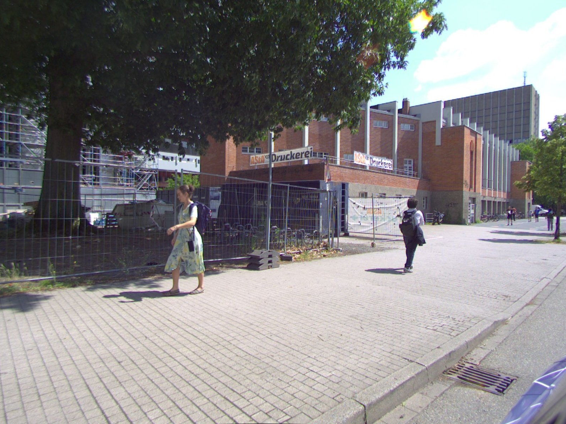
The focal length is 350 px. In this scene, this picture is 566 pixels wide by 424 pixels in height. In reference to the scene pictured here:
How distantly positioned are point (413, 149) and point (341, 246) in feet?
84.8

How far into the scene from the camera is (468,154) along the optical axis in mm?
34109

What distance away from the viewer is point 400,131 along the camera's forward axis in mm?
35505

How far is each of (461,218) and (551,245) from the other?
18.9m

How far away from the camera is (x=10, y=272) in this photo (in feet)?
18.5

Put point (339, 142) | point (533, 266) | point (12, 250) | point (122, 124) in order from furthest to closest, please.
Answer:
1. point (339, 142)
2. point (122, 124)
3. point (533, 266)
4. point (12, 250)

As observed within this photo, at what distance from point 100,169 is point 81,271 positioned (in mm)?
29682

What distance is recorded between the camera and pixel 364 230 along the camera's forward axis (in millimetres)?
18021

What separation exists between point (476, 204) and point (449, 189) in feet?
15.1

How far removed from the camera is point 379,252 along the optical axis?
38.0 ft

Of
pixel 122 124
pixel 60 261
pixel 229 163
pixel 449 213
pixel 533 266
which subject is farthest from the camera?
pixel 449 213

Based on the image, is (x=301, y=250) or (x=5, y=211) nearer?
(x=301, y=250)

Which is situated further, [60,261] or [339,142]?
[339,142]

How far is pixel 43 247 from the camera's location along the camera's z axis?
951 centimetres

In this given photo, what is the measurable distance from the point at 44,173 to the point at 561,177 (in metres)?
22.6

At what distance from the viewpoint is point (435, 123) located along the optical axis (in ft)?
115

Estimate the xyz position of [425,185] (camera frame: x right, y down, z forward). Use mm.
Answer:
(13505, -2437, 34162)

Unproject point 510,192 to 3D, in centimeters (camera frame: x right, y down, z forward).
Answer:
(3569, -304, 5736)

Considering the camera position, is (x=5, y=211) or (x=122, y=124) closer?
(x=122, y=124)

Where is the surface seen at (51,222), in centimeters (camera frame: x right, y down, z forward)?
(-791, 36, 1157)

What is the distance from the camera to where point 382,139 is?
112ft

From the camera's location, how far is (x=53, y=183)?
11768 millimetres

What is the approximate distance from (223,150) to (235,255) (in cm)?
1990
